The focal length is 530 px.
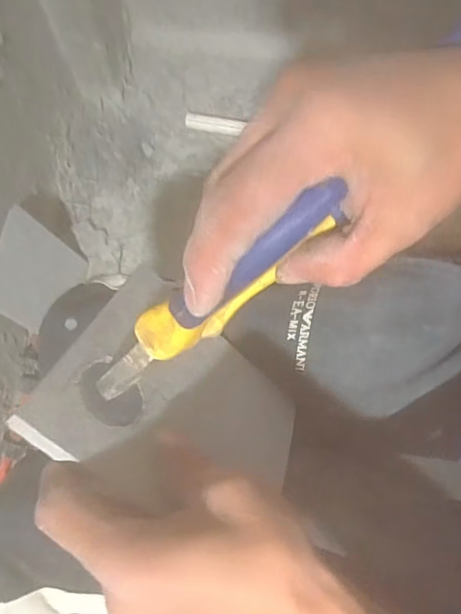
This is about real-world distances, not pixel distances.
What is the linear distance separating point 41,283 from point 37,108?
0.276m

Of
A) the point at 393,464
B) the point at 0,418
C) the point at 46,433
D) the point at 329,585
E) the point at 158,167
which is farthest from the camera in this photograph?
the point at 158,167

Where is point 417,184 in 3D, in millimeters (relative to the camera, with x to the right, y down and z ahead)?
(66, -43, 186)

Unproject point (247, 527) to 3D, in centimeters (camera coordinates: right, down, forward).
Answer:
(0.7, 9.1, 20.9)

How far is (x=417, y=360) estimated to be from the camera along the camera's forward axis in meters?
0.371

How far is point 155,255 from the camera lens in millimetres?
900

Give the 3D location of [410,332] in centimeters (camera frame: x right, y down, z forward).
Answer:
(12.8, 1.9, 36.2)

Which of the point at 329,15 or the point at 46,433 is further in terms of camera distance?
the point at 329,15

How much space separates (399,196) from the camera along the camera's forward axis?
0.622 ft

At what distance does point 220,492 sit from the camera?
8.72 inches

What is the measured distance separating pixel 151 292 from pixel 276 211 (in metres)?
0.169

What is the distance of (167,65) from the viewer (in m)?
1.130

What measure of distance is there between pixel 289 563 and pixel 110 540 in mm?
72

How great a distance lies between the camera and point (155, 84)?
1074 millimetres

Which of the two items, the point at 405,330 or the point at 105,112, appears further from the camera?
the point at 105,112

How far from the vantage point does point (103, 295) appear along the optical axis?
43.1 centimetres

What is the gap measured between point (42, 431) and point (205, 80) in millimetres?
946

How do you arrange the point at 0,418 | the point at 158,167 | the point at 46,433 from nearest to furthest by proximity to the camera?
the point at 46,433
the point at 0,418
the point at 158,167

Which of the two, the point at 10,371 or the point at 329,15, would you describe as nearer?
the point at 10,371

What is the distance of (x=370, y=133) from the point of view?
0.582 feet

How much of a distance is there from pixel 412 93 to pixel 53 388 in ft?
0.630

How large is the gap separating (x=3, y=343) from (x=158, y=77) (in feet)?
1.983

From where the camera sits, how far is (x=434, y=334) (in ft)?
1.206
